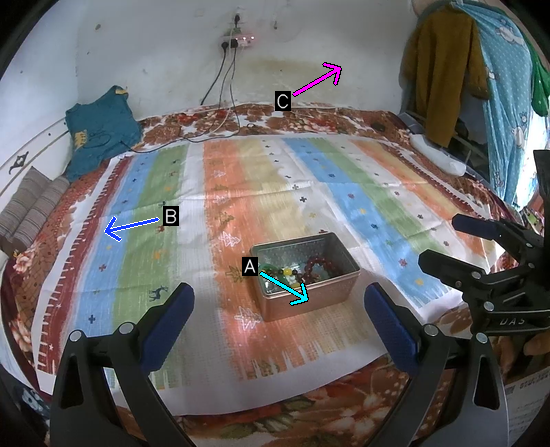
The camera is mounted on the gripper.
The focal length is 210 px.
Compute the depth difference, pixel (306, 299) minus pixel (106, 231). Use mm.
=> -104mm.
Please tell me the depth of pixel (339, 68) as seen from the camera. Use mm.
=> 963mm.
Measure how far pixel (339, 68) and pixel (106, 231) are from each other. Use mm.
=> 1356mm.
